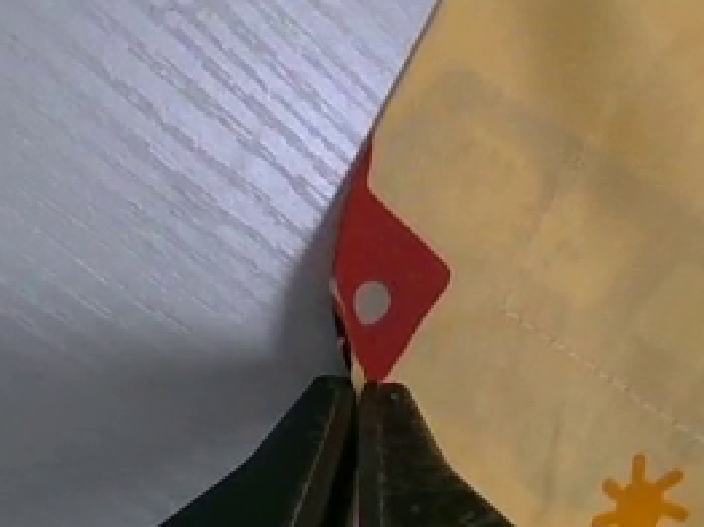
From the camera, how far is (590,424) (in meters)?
0.168

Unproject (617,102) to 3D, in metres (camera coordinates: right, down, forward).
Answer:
(0.041, -0.025, 0.160)

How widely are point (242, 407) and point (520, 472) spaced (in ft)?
0.158

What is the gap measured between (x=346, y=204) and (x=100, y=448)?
1.80 inches

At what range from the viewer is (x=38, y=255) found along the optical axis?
0.128 metres

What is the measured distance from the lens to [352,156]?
144 millimetres

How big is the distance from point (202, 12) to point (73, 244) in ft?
0.108

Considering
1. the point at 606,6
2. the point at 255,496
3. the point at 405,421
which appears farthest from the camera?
the point at 606,6

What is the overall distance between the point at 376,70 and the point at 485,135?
0.020 m

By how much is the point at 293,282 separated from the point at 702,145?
0.072 metres

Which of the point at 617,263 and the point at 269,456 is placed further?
the point at 617,263

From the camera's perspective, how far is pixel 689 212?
16.9 centimetres

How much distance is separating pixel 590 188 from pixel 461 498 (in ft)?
0.254

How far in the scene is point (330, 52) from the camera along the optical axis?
0.140m

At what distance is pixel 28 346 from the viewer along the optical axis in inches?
5.11

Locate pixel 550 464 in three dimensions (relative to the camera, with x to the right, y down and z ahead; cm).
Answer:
(3.2, 3.2, 16.6)

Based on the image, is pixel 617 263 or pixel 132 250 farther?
pixel 617 263

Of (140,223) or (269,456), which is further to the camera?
(140,223)

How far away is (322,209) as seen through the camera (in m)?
0.143

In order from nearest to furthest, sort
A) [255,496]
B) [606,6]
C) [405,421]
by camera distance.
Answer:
[255,496], [405,421], [606,6]

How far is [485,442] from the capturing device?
0.525 feet

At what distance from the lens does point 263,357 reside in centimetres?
14.3

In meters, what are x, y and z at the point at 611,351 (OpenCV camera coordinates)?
(0.042, 0.014, 0.168)
